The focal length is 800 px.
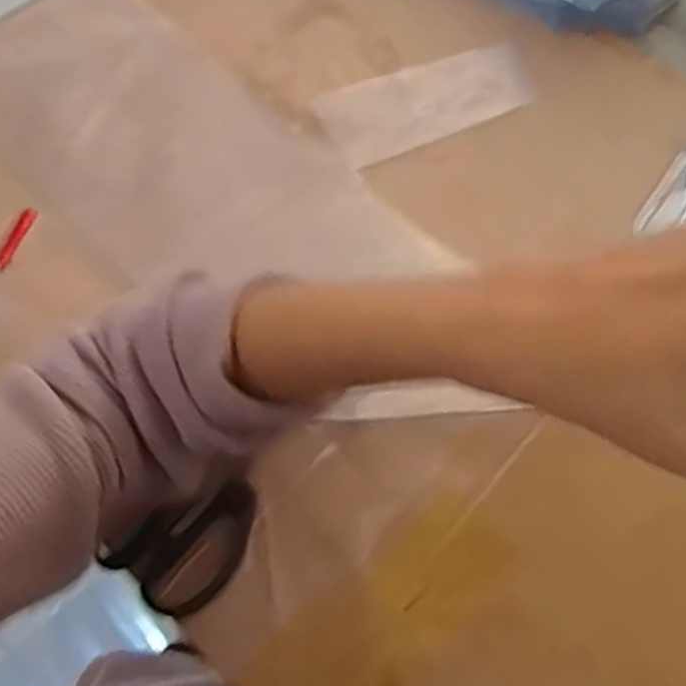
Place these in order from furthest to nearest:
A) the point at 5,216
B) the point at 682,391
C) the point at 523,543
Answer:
the point at 5,216
the point at 523,543
the point at 682,391

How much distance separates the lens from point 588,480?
398mm

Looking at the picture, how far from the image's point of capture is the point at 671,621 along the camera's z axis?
36.8cm

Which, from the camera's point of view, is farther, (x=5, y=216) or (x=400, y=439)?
(x=5, y=216)

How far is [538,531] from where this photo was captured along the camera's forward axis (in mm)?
392

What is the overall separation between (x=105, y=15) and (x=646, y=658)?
509 millimetres

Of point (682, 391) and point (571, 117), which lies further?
point (571, 117)

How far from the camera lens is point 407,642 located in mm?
376

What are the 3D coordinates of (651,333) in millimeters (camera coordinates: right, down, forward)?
(74, -2, 187)

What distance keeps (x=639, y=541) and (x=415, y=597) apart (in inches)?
4.36

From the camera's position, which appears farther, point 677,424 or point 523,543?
point 523,543

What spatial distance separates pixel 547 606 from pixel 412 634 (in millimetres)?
64

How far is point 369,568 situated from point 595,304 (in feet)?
0.748

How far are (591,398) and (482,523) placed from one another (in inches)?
8.41

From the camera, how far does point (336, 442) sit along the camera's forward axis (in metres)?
0.416

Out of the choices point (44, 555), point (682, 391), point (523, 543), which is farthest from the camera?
point (523, 543)

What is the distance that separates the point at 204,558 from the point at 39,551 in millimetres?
111

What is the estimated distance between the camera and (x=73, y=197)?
494 mm

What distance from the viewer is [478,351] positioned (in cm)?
21.4

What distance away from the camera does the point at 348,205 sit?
49.3 cm

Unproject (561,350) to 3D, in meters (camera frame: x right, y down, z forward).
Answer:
(0.055, 0.002, 0.199)

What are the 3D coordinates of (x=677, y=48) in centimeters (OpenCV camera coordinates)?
(24.2, -21.3, 55.2)

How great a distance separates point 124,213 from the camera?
19.36 inches
